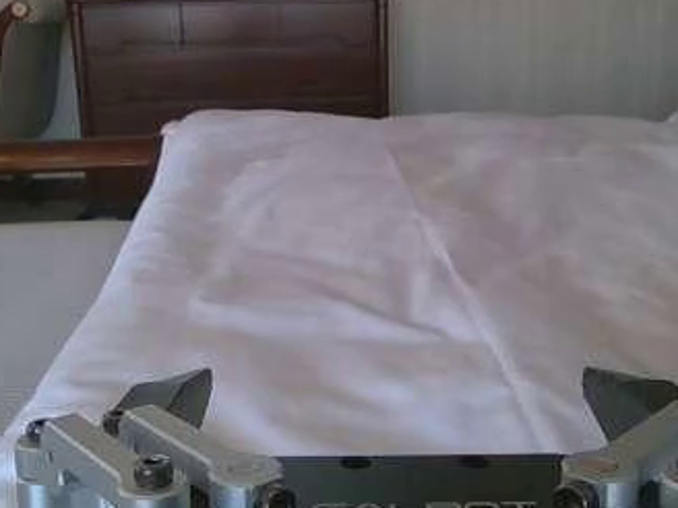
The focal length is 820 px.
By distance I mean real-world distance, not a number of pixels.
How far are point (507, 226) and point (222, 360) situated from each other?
1.235 ft

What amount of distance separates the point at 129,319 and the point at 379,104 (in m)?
2.505

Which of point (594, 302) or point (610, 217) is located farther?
point (610, 217)

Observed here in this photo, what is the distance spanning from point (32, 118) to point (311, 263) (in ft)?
8.368

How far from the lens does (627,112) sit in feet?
11.723

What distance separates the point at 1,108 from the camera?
2697mm

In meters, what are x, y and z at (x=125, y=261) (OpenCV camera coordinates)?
(-0.203, 0.006, 0.781)

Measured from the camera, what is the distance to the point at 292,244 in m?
0.782

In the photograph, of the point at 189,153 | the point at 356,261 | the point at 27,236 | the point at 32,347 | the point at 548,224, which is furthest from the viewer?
the point at 27,236

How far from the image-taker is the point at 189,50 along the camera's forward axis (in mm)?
2892

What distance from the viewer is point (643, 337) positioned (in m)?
0.560

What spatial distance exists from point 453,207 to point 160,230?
0.309 m

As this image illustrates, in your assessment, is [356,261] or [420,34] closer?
[356,261]

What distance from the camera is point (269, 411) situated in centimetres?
47.2

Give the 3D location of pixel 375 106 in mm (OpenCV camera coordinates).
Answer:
(136, -554, 3019)

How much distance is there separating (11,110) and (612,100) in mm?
2469

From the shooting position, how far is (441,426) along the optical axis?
17.82 inches

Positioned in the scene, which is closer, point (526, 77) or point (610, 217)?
point (610, 217)

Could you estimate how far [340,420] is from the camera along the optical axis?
0.461 m

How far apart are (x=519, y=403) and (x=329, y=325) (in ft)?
0.539

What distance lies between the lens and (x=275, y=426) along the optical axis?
457 millimetres

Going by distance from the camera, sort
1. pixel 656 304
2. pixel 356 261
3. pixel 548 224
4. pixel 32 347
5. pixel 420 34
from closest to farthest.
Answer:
1. pixel 656 304
2. pixel 356 261
3. pixel 548 224
4. pixel 32 347
5. pixel 420 34

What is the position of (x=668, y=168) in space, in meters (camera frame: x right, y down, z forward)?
(0.436, -0.114, 1.062)
